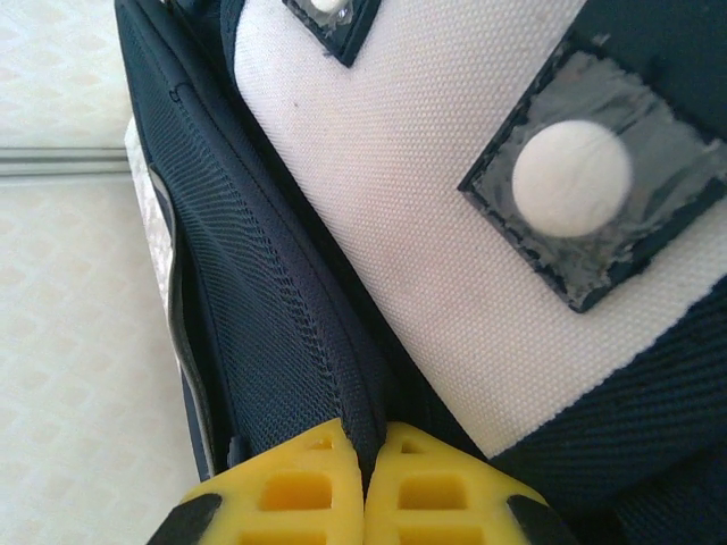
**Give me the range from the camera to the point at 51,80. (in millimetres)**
454mm.

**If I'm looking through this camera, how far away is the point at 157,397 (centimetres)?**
62.3cm.

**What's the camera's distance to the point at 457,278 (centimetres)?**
7.3cm.

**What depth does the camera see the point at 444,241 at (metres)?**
0.073m.

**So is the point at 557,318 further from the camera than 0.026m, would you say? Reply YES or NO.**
YES.

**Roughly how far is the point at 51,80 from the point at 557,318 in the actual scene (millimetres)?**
562mm.

